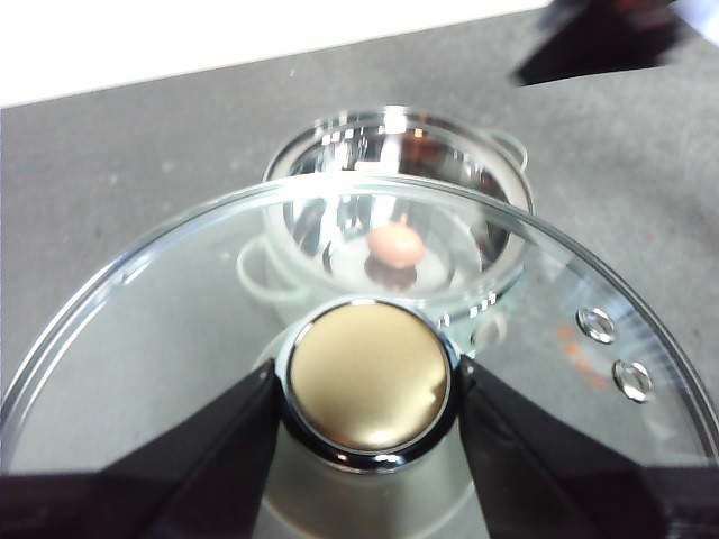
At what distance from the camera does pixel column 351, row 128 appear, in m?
0.502 metres
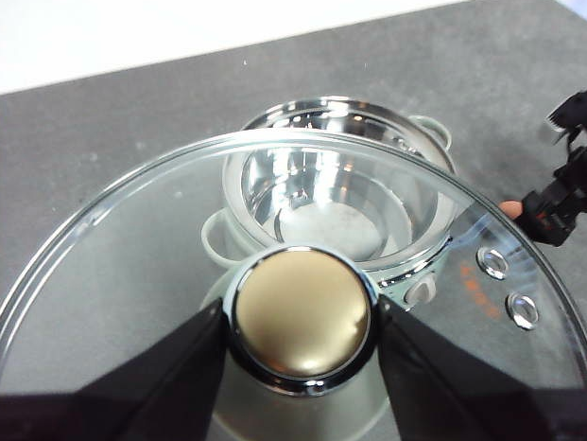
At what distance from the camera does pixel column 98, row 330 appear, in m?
0.458 metres
